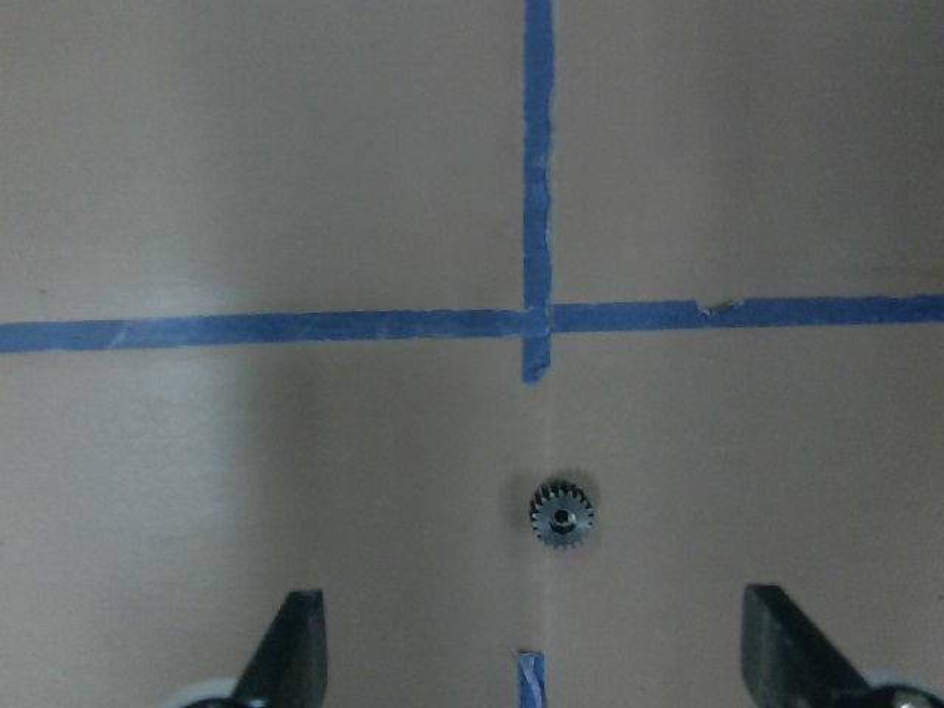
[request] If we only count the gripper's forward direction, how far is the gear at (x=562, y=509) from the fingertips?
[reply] roughly 0.064 m
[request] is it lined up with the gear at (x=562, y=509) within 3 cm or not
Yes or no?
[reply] yes
